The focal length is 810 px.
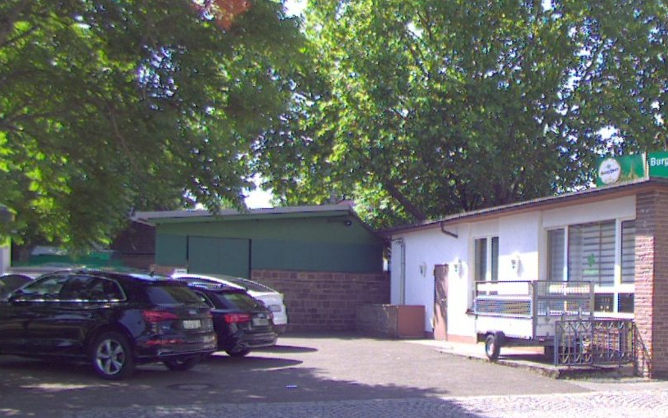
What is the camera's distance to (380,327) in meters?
23.0

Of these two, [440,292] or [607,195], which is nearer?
[607,195]

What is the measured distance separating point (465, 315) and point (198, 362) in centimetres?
864

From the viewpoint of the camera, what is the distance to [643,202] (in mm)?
13960

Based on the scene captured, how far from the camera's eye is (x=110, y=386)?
11072mm

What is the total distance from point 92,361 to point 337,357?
4.37m

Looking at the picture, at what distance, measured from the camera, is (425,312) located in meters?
23.1

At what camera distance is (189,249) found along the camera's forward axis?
25.4m

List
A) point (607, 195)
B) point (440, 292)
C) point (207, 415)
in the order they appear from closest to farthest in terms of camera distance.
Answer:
point (207, 415) → point (607, 195) → point (440, 292)

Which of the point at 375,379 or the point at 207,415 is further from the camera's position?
the point at 375,379

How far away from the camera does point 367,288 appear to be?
2681 centimetres

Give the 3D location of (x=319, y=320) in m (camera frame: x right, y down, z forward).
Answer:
(-0.44, 3.50, 26.28)

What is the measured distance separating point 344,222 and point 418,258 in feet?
13.7

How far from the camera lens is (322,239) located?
2659cm

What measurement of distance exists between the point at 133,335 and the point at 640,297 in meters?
8.61

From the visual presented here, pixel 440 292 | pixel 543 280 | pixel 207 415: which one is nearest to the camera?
pixel 207 415

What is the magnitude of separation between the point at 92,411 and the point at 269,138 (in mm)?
20800

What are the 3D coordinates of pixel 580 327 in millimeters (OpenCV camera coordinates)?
(4600, 2090, 14485)

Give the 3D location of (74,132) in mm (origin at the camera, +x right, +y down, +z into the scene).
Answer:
(-4777, -1318, 16077)

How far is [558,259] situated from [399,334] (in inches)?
212

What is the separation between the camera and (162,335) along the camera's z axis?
12704 millimetres

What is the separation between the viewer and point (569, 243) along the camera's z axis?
55.7ft

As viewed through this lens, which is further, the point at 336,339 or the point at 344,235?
the point at 344,235
